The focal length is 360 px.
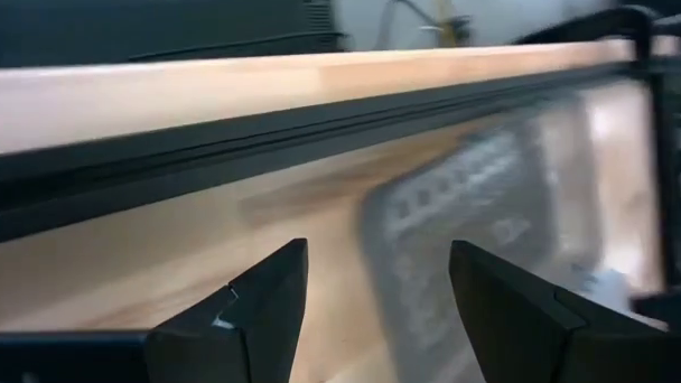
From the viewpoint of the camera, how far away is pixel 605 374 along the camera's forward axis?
50 millimetres

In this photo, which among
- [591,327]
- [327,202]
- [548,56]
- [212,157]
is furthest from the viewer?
[548,56]

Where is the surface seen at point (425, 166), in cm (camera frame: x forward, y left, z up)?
(20.3, -4.7, 1.4)

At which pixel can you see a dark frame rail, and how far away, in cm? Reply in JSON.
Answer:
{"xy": [266, 128], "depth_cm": 14.4}

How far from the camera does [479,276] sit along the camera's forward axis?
85mm

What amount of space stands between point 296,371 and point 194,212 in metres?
0.087

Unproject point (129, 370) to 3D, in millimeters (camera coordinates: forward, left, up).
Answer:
(36, 21, -18)

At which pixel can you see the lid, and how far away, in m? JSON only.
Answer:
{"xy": [477, 211], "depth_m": 0.229}

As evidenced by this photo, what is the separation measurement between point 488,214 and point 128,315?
0.206m

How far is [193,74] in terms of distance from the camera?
0.477ft

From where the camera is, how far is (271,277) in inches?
3.12

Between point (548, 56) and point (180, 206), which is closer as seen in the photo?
point (180, 206)

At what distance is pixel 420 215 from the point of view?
201mm

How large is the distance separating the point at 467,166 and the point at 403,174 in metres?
0.054

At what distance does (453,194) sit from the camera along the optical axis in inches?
8.48

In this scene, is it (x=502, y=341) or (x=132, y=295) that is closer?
(x=502, y=341)

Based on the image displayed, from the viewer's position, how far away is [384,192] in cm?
18.7

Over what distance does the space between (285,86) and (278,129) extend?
0.027m

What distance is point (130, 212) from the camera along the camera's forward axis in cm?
13.3
